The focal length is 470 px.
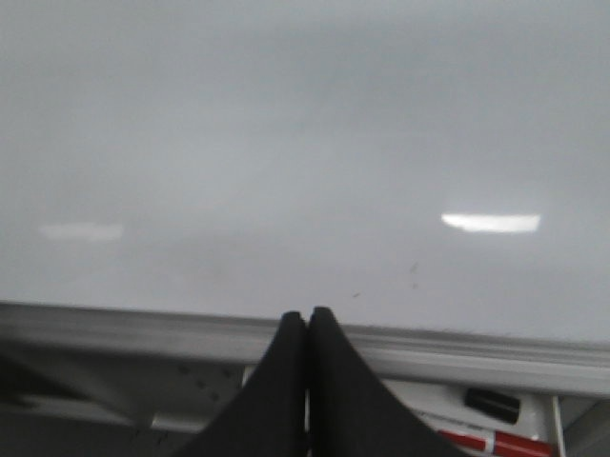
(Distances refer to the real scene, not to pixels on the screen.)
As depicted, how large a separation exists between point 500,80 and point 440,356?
10.0 centimetres

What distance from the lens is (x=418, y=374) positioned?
172 mm

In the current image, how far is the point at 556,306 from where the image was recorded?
163mm

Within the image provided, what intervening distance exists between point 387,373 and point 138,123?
0.138 m

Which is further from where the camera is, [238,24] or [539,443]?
[539,443]

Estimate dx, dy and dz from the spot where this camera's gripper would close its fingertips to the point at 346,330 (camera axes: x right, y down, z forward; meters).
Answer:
(0.014, 0.011, 0.062)

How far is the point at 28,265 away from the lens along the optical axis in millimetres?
204

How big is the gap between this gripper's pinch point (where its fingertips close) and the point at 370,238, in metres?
0.067

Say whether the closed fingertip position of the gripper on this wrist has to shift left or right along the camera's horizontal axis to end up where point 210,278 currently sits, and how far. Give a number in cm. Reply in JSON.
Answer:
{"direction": "left", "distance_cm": 4.1}

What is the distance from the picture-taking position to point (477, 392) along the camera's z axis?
316 millimetres

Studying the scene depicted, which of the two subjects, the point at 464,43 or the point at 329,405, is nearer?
the point at 329,405

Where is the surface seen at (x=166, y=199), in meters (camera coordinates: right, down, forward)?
(-0.058, -0.008, 0.191)

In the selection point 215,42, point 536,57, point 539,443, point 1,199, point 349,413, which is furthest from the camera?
point 539,443

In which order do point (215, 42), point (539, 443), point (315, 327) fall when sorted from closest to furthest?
point (315, 327) < point (215, 42) < point (539, 443)

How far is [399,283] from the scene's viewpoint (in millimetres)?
174

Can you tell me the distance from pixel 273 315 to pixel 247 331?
0.50 inches

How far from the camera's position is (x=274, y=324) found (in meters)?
0.185

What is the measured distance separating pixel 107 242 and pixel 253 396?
14.1cm

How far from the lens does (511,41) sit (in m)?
0.161

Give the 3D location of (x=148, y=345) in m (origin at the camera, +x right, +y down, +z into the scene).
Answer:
(-0.066, 0.052, 0.194)

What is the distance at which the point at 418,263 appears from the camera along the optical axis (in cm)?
17.3

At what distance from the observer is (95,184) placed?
192mm

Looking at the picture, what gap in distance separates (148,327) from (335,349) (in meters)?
0.128

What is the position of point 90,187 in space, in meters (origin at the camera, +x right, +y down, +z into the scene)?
(-0.090, -0.013, 0.193)

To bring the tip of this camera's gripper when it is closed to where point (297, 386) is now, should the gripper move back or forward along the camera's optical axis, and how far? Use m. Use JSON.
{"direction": "back", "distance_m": 0.038}

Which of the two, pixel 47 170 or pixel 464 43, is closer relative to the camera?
pixel 464 43

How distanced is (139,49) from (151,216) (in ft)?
0.217
